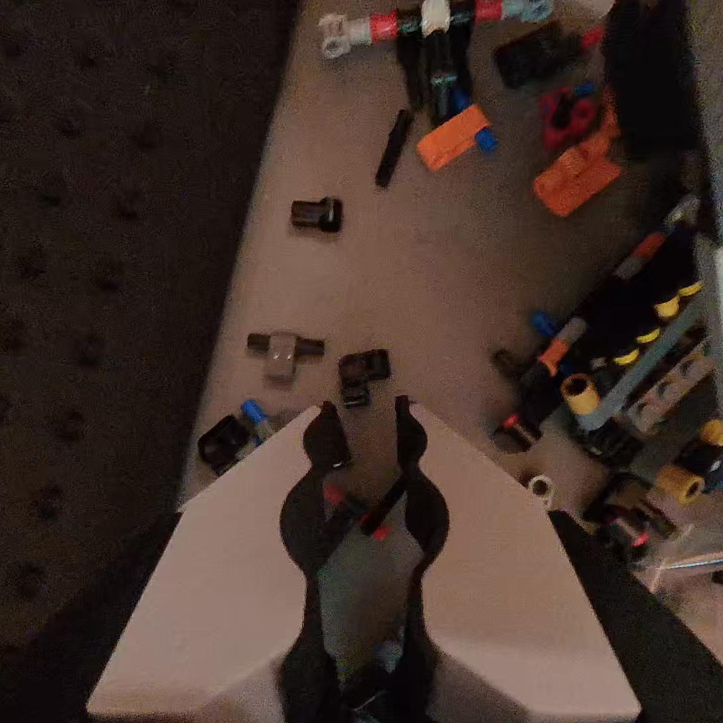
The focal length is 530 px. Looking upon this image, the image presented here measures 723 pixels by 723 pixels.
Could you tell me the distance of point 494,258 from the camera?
18.0 centimetres

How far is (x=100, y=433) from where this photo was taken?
14.9 cm

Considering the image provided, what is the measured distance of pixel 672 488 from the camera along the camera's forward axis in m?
0.130

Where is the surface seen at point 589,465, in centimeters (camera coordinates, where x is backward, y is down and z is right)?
(-16.2, 3.3, 7.1)

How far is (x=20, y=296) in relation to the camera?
16.1cm

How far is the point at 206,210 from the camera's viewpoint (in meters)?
0.171

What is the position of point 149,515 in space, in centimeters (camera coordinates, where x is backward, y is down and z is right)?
(-15.1, 4.6, -6.2)

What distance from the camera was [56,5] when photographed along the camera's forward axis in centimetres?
18.4

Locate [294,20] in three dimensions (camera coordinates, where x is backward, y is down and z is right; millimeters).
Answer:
(-202, -109, -22)

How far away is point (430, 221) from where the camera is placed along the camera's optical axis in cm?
18.4

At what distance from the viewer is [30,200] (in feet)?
0.552

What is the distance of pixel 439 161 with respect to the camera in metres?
0.185
